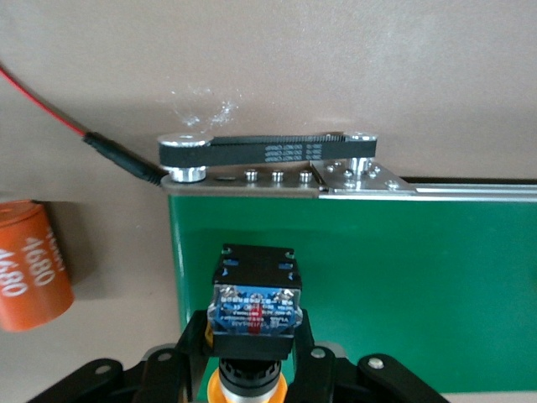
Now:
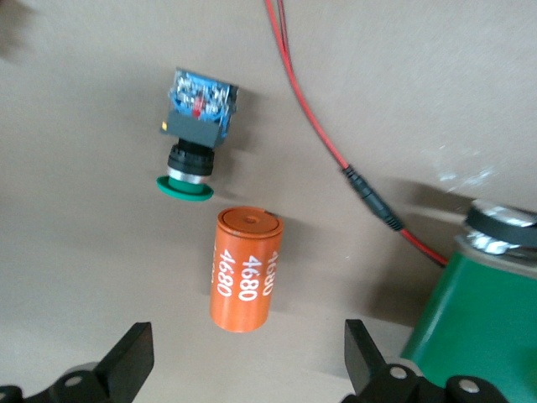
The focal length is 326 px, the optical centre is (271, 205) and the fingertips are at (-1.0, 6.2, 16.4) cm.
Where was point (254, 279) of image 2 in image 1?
[13, 271]
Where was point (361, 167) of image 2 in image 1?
[107, 133]
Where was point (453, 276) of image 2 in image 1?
[173, 216]
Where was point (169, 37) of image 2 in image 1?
out of view
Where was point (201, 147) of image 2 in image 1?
out of view
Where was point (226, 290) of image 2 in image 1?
out of view
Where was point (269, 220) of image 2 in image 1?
[26, 208]
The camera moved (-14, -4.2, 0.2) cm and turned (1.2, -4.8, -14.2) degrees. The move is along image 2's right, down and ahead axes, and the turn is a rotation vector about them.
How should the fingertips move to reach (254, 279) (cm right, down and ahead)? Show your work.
In image 1: (13, 271)
Lens distortion: small
Corrected for the turn = (13, 271) rotated by (-1.2, 4.8, 14.2) degrees = (46, 215)
Parallax in x = 46 - 254 = -208 px
Pixels from centre = 46 - 271 = -225 px
Depth = (focal length * move right - pixels from centre * move ahead) / parallax = (326 * (-14) - (-225) * 0.2) / (-208) = (-4564 - (-45)) / (-208) = -4519 / (-208) = 21.7 cm
Right of the camera = (x - centre x) * depth / focal length = (254 - 271) * 21.7 / 326 = -1.1 cm
Down from the camera = (y - centre y) * depth / focal length = (279 - 205) * 21.7 / 326 = 4.9 cm
From the fingertips = (right, down, depth) - fingertips = (-1.1, 4.9, 21.7) - (-1.0, 6.2, 16.4) = (-0.1, -1.3, 5.3) cm
Is that point where the fingertips would close? no
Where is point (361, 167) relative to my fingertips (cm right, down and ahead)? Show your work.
In image 1: (107, 133)
Lens distortion: small
Corrected for the turn = (107, 133) rotated by (-1.2, 4.8, 14.2) degrees = (161, 109)
Parallax in x = 161 - 361 = -200 px
Pixels from centre = 161 - 271 = -110 px
Depth = (focal length * move right - pixels from centre * move ahead) / parallax = (326 * (-14) - (-110) * 0.2) / (-200) = (-4564 - (-22)) / (-200) = -4542 / (-200) = 22.7 cm
Right of the camera = (x - centre x) * depth / focal length = (361 - 271) * 22.7 / 326 = 6.3 cm
Down from the camera = (y - centre y) * depth / focal length = (167 - 205) * 22.7 / 326 = -2.6 cm
From the fingertips = (right, down, depth) - fingertips = (6.3, -2.6, 22.7) - (-1.0, 6.2, 16.4) = (7.3, -8.8, 6.3) cm
Is that point where the fingertips would close? no
